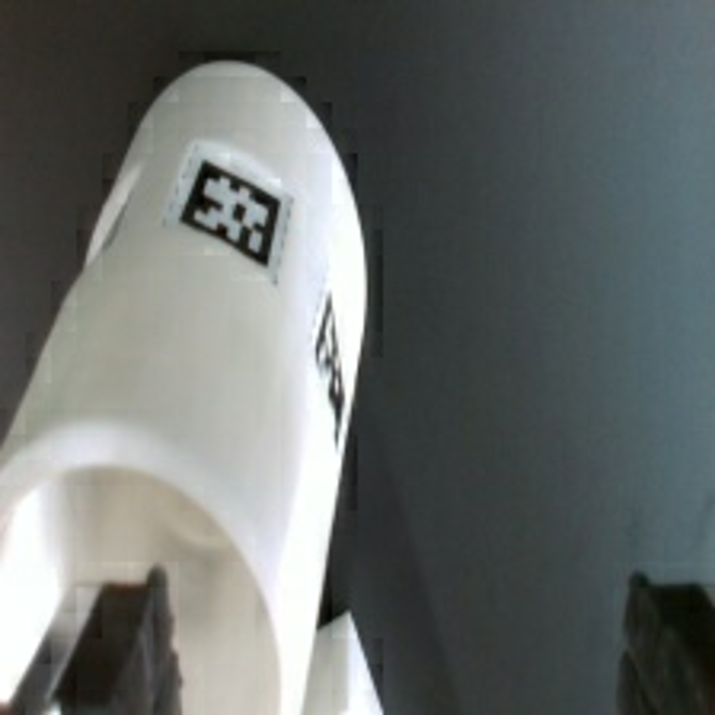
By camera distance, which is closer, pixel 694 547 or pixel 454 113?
pixel 454 113

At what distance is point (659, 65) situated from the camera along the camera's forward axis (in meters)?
0.17

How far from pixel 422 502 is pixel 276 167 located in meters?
0.11

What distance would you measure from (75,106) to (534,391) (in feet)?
0.56

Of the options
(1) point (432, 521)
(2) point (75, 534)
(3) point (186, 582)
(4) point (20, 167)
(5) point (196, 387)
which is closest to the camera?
(5) point (196, 387)

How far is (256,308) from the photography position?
10.6 centimetres

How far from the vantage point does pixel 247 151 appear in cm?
13.2

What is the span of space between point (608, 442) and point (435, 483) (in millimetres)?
68

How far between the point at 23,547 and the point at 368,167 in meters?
0.12

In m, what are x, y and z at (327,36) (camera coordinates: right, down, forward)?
(-0.011, -0.057, 0.161)

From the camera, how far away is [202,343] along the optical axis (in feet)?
0.30

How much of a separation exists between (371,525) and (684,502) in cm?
12.9

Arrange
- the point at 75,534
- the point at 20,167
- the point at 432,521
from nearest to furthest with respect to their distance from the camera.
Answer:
1. the point at 75,534
2. the point at 20,167
3. the point at 432,521

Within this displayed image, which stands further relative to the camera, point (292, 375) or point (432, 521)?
point (432, 521)

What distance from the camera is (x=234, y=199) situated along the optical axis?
0.12 metres

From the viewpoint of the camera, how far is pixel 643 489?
0.676ft

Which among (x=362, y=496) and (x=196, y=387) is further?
(x=362, y=496)

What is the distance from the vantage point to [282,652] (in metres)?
0.09

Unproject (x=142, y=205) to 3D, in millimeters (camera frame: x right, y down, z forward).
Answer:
(-50, -19, 115)

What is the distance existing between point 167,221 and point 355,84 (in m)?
0.08

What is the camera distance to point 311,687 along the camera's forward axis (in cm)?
20.4

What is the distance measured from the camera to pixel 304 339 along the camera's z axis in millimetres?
116

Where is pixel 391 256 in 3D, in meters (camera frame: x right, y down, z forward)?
(0.010, -0.019, 0.180)
